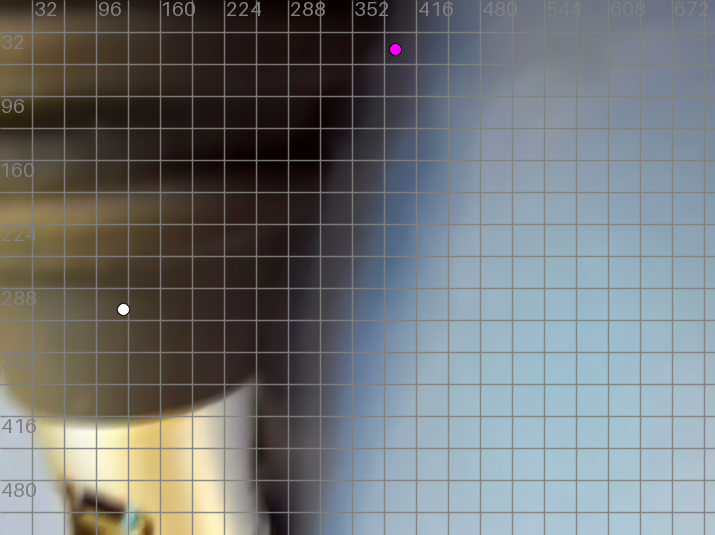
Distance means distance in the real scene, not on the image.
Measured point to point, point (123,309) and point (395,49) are 0.05 m apart.
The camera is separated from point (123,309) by 0.07 m.
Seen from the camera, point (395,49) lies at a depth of 0.08 m.
